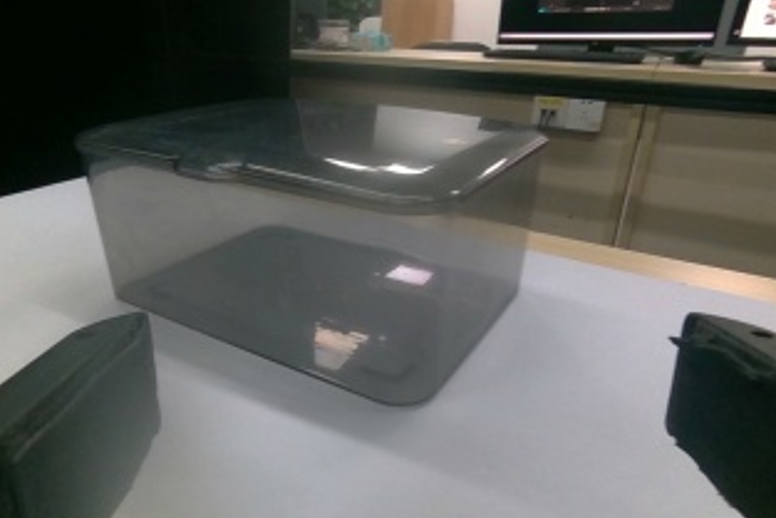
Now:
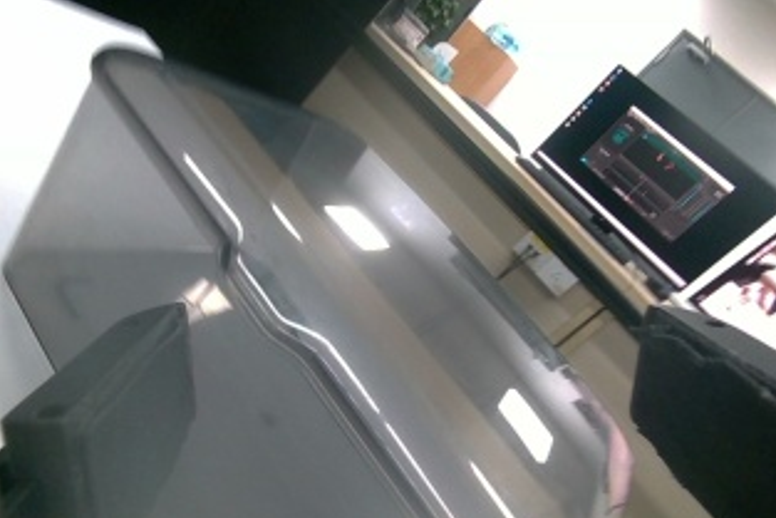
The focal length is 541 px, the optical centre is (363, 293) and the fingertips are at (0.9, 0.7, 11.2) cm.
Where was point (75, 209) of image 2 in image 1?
[123, 235]
